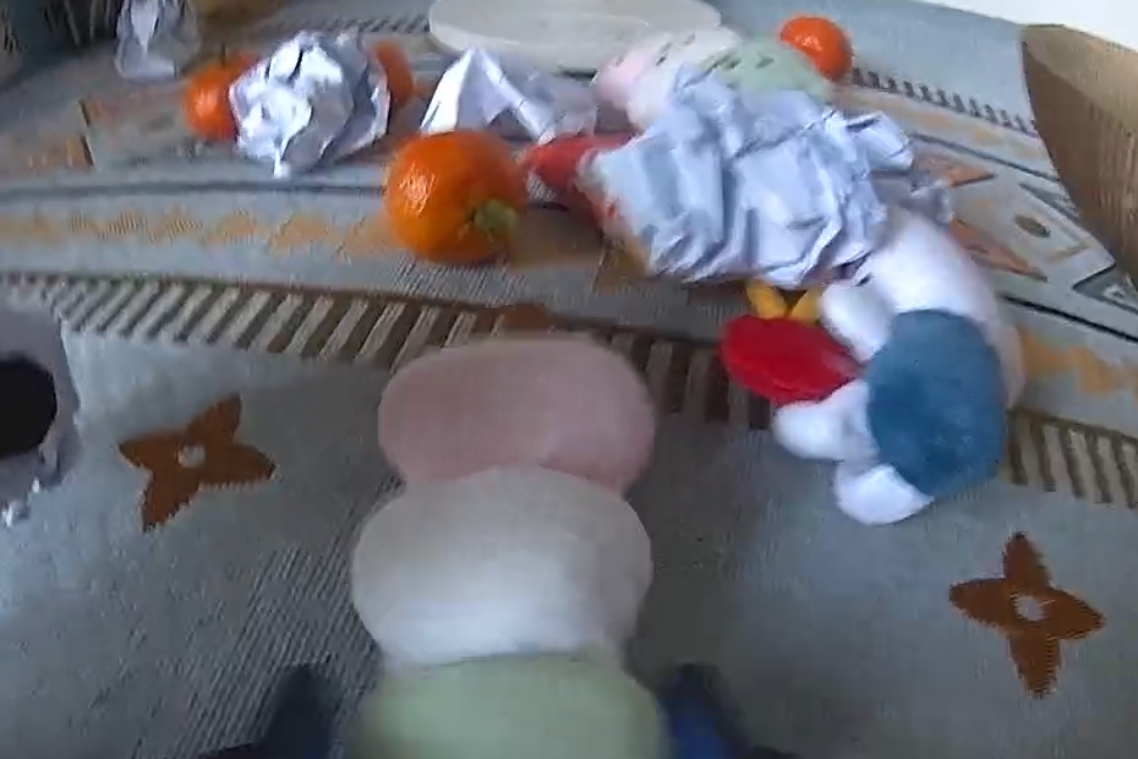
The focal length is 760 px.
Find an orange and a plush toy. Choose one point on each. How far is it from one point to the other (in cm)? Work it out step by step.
Orange: at (455, 192), depth: about 19.1 cm
Plush toy: at (918, 430), depth: about 13.1 cm
Offset across the image: about 11.5 cm
Depth offset = 19.1 - 13.1 = 6.0 cm
Straight-line distance = sqrt(offset across the image^2 + depth offset^2) = sqrt(11.5^2 + 6.0^2) = 13.0 cm
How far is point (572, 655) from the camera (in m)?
0.112
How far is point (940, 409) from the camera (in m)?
0.128
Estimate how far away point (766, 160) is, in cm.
14.5
